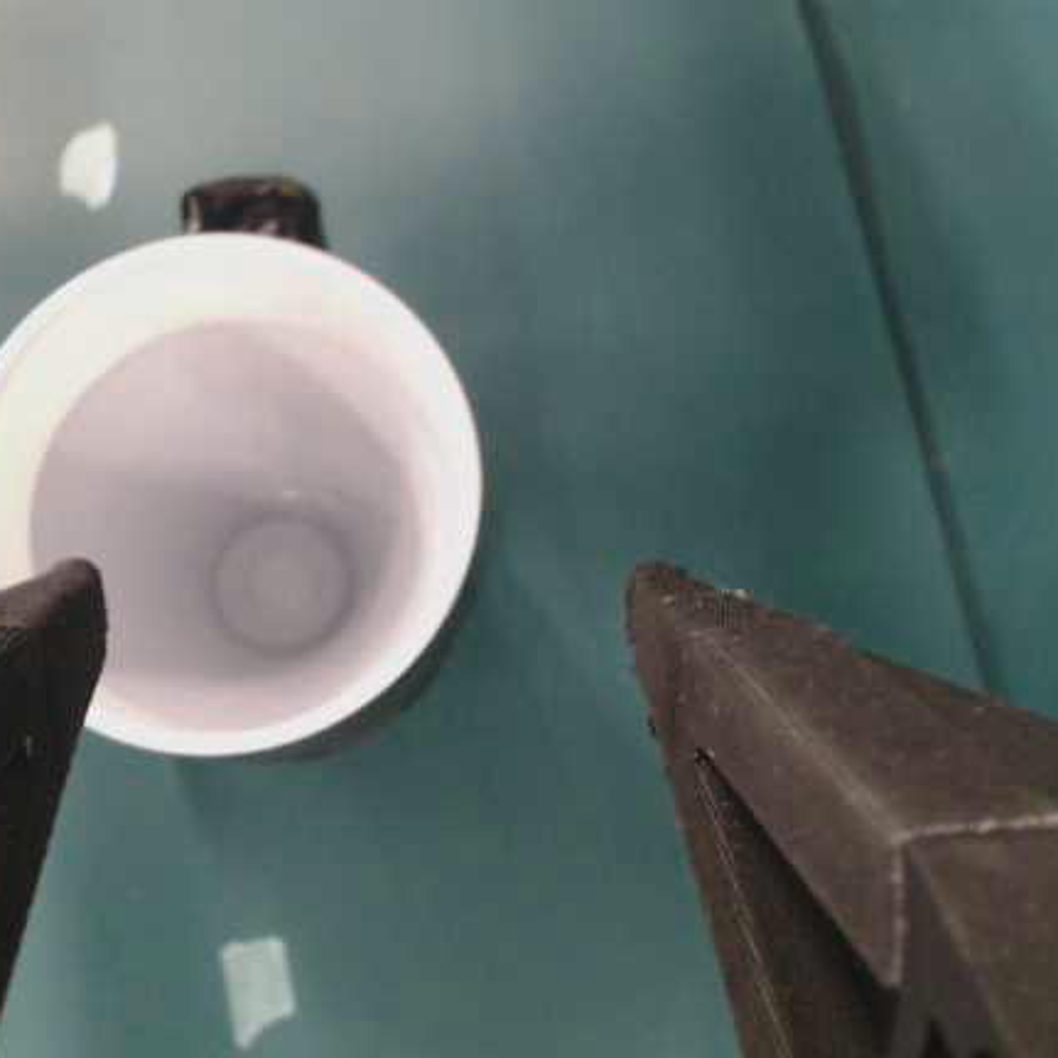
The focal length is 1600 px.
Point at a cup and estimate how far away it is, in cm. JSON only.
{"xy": [217, 489], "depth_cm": 30.2}
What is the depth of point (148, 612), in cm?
28.1
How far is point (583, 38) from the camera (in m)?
0.342
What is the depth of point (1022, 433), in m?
0.324
